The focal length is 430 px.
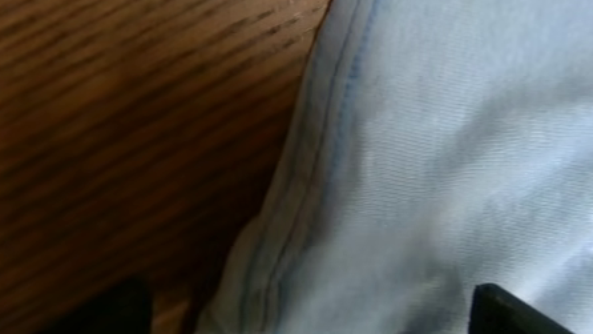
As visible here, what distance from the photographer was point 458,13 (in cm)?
10.1

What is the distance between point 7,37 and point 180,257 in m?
0.062

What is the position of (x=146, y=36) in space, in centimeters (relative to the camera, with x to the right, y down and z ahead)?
(-3.3, -2.9, 9.6)

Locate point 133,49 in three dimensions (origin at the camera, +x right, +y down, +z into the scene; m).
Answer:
(-0.036, -0.026, 0.097)

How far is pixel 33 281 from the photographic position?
104mm

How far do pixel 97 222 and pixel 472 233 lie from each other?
0.306ft

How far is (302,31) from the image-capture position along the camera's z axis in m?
0.099

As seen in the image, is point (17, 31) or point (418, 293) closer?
point (17, 31)

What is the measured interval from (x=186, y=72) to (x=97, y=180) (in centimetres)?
3.2

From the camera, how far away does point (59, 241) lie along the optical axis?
10.3 centimetres

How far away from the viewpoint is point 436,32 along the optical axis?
0.334 ft

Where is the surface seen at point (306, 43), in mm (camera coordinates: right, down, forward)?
(2, -29, 100)

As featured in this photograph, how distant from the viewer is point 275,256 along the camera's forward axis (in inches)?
4.22

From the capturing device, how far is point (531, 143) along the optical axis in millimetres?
110

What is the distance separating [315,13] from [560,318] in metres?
0.108

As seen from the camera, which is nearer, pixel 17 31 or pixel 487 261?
pixel 17 31

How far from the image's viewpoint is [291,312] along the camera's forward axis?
112mm

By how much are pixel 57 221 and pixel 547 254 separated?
0.410 ft

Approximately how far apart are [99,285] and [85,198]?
2.1cm

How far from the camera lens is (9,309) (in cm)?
10.5
